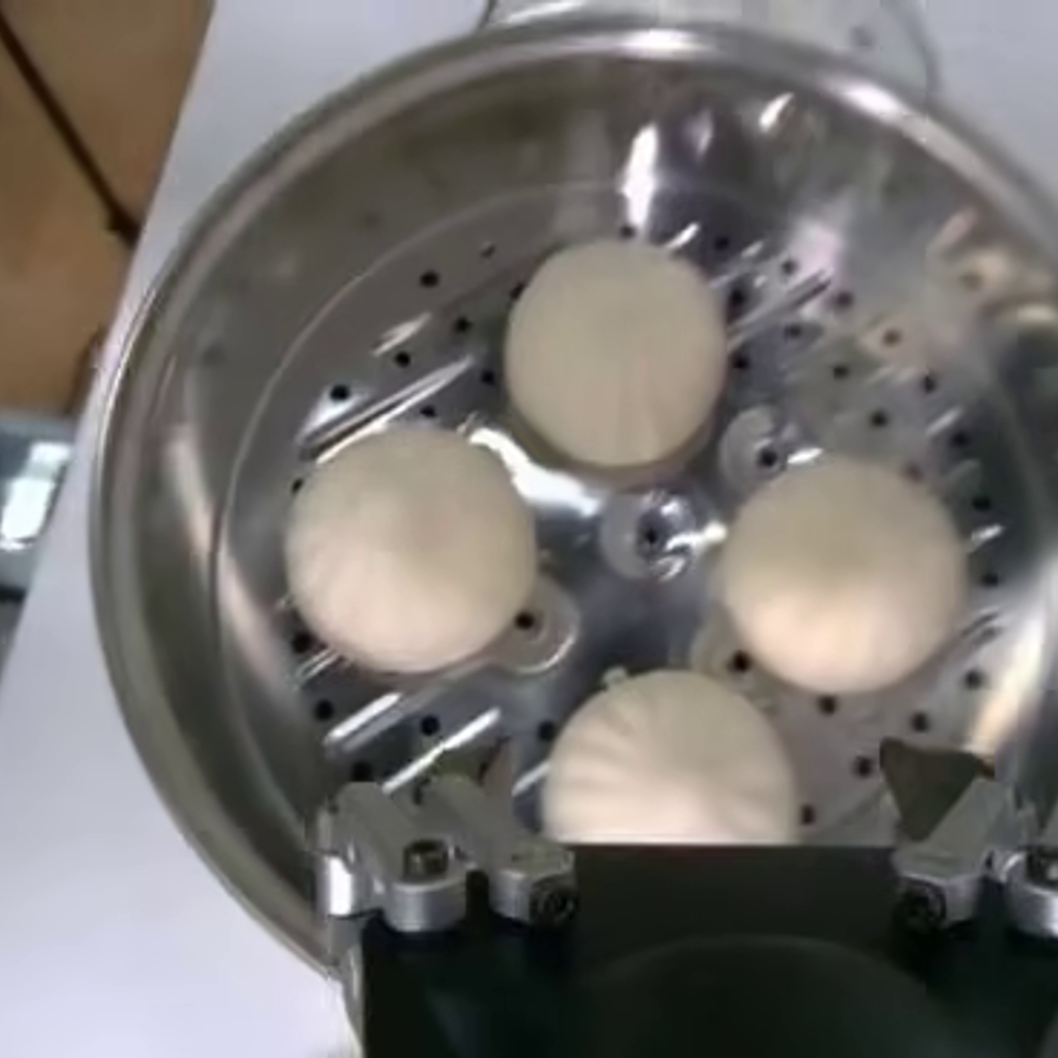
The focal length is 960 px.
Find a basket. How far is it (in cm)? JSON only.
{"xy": [1053, 432], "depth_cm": 30.0}
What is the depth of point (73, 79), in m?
1.411
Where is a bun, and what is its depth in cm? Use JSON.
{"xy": [671, 771], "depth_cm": 26.6}
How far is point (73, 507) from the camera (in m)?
0.466
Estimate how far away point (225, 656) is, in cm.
28.9
